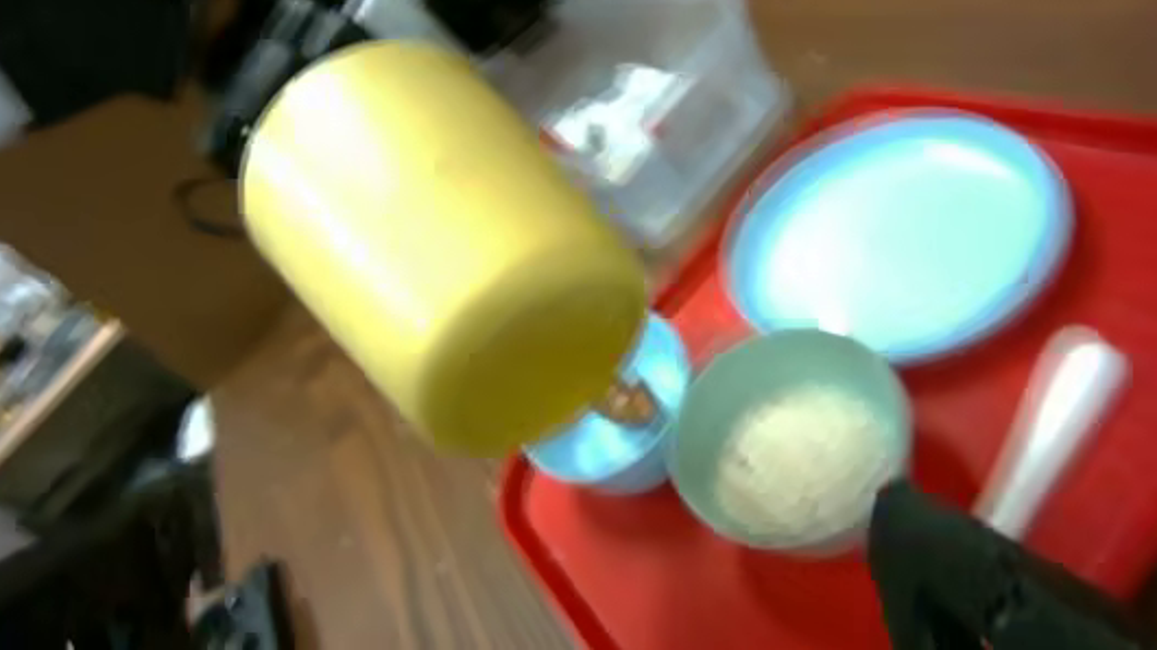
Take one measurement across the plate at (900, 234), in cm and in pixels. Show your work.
Physical size ≈ 19.0 cm
Edge pixels: (751, 193), (1054, 268)
Size in pixels = √((1054 − 751)² + (268 − 193)²) = 312 px
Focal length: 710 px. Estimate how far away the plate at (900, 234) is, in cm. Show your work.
Distance = focal length × physical size ÷ size in pixels = 710 × 19.0 ÷ 312 = 43.2 cm
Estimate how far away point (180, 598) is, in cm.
9.1
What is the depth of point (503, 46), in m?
0.266
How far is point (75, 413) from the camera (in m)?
1.894
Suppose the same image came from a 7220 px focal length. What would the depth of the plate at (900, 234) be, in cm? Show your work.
Distance = focal length × physical size ÷ size in pixels = 7220 × 19.0 ÷ 312 = 439.7 cm
